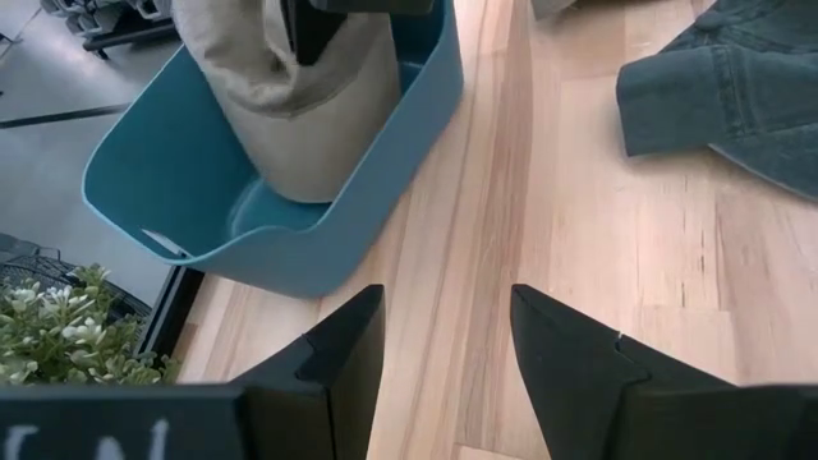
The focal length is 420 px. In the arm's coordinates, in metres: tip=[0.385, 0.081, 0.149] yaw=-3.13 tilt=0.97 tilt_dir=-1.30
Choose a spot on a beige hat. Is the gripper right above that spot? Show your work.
Beige hat: pixel (300, 95)
Going straight down, the gripper lands at: (529, 406)
Error right in the picture ~ -0.103 m
Error up in the picture ~ 0.178 m
Picture right, in the arm's axes = (cos(yaw), sin(yaw)) = (cos(-3.13), sin(-3.13)) = (-1.000, -0.012)
Picture up, in the arm's axes = (-sin(yaw), cos(yaw)) = (0.012, -1.000)
Move = error right * picture right + error up * picture up = -0.103 * (-1.000, -0.012) + 0.178 * (0.012, -1.000) = (0.105, -0.177) m
Goal = tip + move = (0.385, 0.081) + (0.105, -0.177) = (0.490, -0.096) m
Distance to move = sqrt(0.105**2 + (-0.177)**2) = 0.206 m
Lined up (within 0.02 m)? 0.206 >= 0.02, so no
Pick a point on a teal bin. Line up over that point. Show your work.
Teal bin: pixel (382, 192)
Going straight down, the gripper lands at: (529, 406)
Error right in the picture ~ -0.074 m
Error up in the picture ~ 0.139 m
Picture right, in the arm's axes = (cos(yaw), sin(yaw)) = (cos(-3.13), sin(-3.13)) = (-1.000, -0.012)
Picture up, in the arm's axes = (-sin(yaw), cos(yaw)) = (0.012, -1.000)
Move = error right * picture right + error up * picture up = -0.074 * (-1.000, -0.012) + 0.139 * (0.012, -1.000) = (0.076, -0.138) m
Goal = tip + move = (0.385, 0.081) + (0.076, -0.138) = (0.461, -0.057) m
Distance to move = sqrt(0.076**2 + (-0.138)**2) = 0.158 m
Lined up before the move (within 0.02 m)? 0.158 >= 0.02, so no
